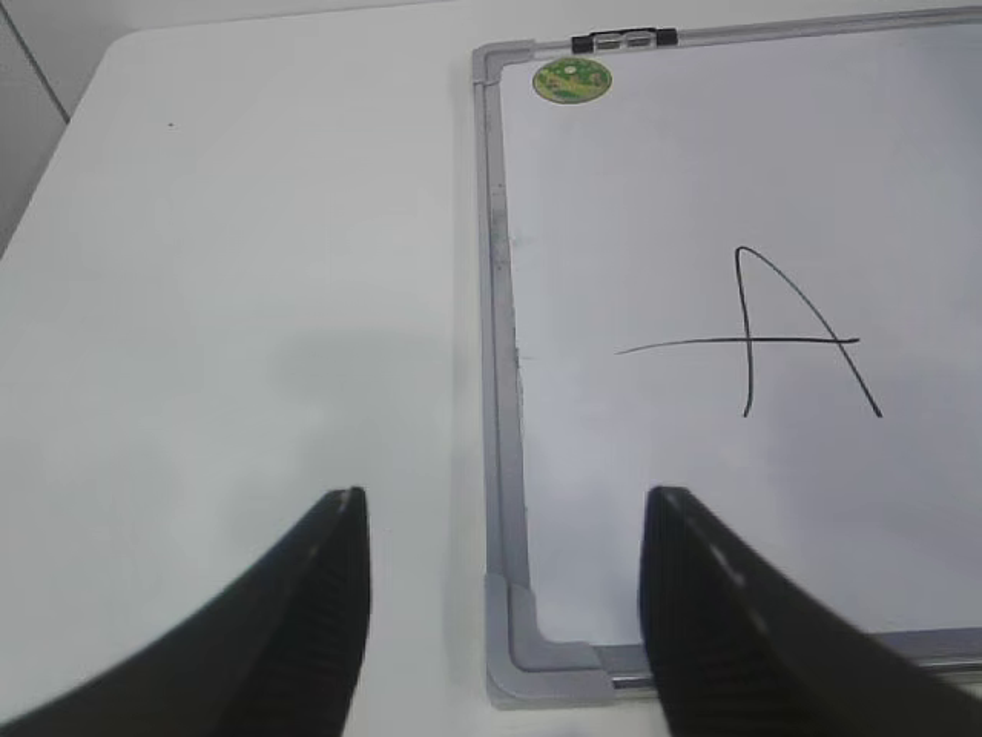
Q: sideways move needed to align with the board @ (645,476)?
(a) left: 2.5 in
(b) right: 2.5 in
A: (b) right: 2.5 in
Q: How far must I push the gripper forward so the fingertips line up with the board @ (645,476)?
(a) 3.9 in
(b) 7.4 in
(c) 14.0 in
(d) 26.4 in
A: (b) 7.4 in
